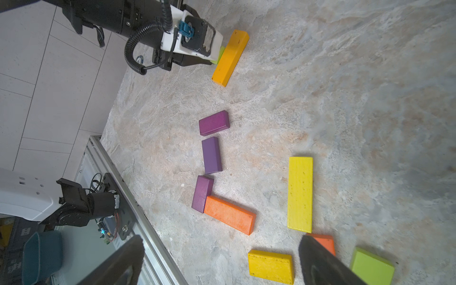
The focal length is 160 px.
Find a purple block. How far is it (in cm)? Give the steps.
Position in the image: (216, 123)
Opposite edges: (211, 115), (217, 131)
Span in pixels = sqrt((217 - 211)^2 + (131 - 115)^2) = 17 px
Real span: about 3.3 cm
Distance from the camera = focal length * real span / span in pixels = 160 * 3.3 / 17 = 31.1 cm
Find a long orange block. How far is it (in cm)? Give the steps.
Position in the image: (230, 214)
Opposite edges: (205, 201), (253, 225)
Span in pixels = sqrt((253 - 205)^2 + (225 - 201)^2) = 54 px
Real span: about 9.2 cm
Distance from the camera = focal length * real span / span in pixels = 160 * 9.2 / 54 = 27.3 cm
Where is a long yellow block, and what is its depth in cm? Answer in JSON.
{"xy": [300, 170], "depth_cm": 21.6}
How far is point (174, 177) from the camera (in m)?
0.362
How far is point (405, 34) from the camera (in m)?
0.189
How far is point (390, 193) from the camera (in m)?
0.180
